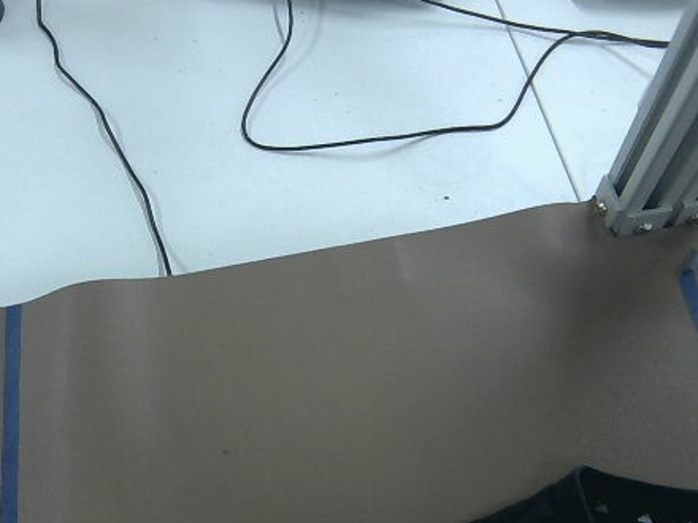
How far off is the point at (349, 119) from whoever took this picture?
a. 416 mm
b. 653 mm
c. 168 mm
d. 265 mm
b
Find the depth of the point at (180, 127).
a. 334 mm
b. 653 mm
b
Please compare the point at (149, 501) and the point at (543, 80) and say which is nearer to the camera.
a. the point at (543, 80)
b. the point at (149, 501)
b
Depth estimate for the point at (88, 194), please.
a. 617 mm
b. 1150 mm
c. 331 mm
a
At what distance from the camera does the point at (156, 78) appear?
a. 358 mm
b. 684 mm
b
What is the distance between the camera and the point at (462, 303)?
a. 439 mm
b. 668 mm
a
